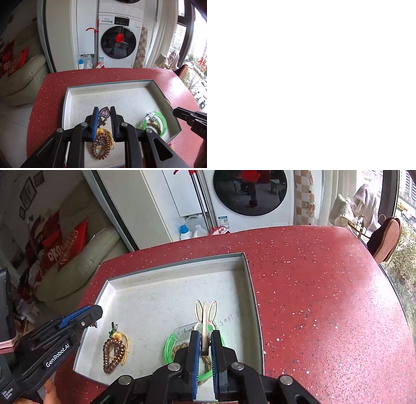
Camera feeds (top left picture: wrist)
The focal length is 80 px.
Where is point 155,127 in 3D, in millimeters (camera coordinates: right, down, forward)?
(141, 116, 161)

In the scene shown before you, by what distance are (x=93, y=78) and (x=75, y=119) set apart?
16.7 centimetres

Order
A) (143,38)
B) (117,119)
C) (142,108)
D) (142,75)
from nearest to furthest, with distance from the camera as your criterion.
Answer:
1. (117,119)
2. (142,108)
3. (142,75)
4. (143,38)

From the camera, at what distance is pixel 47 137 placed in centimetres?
13.6

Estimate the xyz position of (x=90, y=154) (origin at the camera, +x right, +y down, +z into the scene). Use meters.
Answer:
(-0.030, 0.150, 0.122)

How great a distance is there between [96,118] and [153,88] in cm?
25.2

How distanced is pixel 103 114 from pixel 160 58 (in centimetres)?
94.1

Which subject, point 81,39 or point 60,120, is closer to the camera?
point 60,120

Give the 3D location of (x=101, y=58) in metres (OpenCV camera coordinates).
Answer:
(-0.027, -0.372, 1.135)

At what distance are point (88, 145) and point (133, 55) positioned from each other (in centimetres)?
125.5

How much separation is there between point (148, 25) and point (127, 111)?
143.2 cm

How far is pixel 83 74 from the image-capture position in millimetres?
325

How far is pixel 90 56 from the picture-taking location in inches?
45.19

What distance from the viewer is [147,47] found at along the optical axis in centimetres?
117.7

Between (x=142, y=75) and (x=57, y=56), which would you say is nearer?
(x=142, y=75)

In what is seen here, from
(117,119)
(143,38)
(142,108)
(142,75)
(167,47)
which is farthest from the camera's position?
(143,38)

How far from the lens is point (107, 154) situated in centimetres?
11.2

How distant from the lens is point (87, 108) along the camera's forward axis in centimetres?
20.7

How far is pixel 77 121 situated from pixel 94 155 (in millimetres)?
95

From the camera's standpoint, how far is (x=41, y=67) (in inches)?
26.51

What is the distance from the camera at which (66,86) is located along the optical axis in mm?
272

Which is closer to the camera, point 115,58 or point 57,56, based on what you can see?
point 57,56

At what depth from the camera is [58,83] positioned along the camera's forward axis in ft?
0.933
